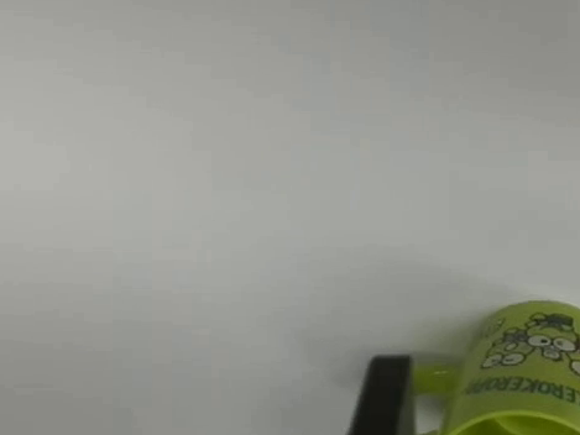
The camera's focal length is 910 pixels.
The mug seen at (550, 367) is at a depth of 0.373 meters.
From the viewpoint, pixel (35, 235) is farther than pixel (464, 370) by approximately 0.096 meters.
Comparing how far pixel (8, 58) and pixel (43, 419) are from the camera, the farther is pixel (43, 419).
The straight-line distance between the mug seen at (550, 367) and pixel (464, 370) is 0.052 meters.
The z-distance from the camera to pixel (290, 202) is 0.453 meters.
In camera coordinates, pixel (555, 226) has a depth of 0.410 meters.
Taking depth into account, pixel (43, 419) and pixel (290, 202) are 0.220 meters apart.
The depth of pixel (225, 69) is 0.436 meters.
